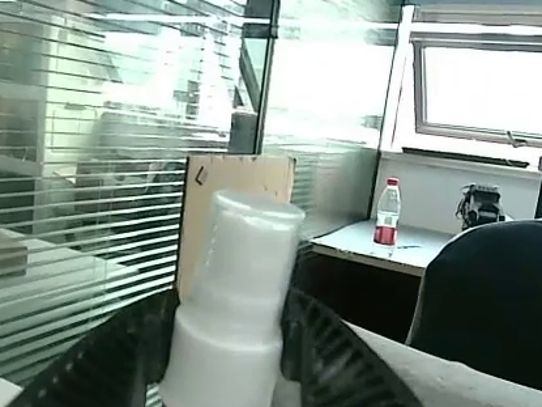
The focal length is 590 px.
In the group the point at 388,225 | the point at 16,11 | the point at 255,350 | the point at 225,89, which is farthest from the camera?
the point at 388,225

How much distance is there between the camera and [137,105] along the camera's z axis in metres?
1.078

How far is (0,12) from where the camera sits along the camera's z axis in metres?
0.826

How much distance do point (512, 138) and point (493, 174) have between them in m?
0.168

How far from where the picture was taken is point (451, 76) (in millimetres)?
2425

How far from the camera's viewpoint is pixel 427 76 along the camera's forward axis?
8.063 feet

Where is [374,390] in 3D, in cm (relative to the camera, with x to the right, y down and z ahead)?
(1.7, 3.1, 9.7)

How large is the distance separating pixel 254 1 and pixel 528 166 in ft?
4.741

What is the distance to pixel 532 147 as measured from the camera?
7.617ft

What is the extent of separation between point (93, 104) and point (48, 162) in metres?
0.131

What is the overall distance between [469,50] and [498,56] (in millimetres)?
110

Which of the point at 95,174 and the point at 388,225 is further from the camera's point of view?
the point at 388,225

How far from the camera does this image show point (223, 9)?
48.57 inches

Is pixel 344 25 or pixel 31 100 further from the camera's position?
pixel 344 25

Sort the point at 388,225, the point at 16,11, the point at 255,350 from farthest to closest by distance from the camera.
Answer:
the point at 388,225 → the point at 16,11 → the point at 255,350

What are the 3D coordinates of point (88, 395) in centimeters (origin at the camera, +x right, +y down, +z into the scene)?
(-2.9, 3.1, 9.3)

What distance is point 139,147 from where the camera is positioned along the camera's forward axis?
1.095 m

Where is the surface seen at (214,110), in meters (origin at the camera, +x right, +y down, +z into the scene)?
(-0.121, -0.199, 1.261)

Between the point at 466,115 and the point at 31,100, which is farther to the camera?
the point at 466,115

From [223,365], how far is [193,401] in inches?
0.41

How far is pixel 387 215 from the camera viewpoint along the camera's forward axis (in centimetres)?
200.8

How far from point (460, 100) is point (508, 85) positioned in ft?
0.594

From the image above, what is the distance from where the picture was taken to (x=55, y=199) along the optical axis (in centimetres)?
95.7
